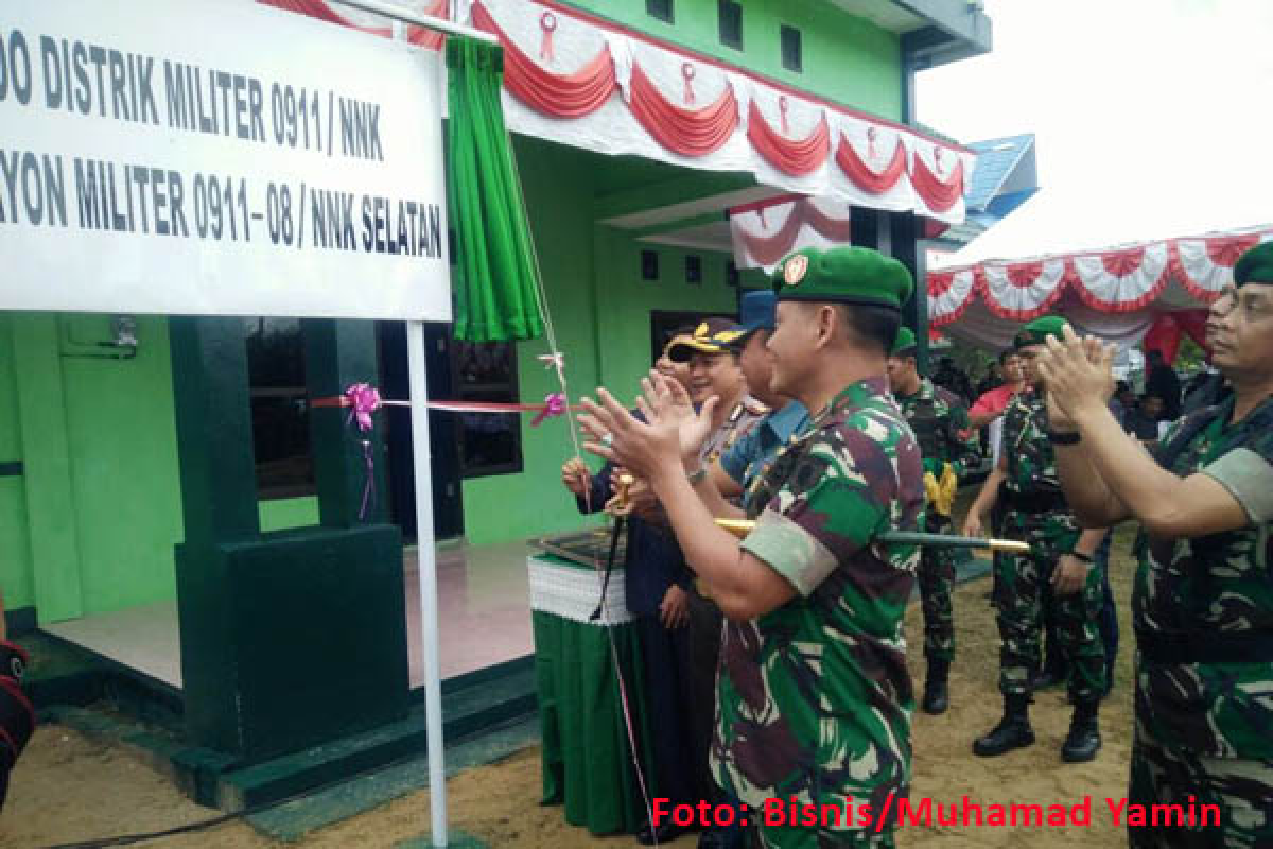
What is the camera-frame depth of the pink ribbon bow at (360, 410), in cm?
357.2
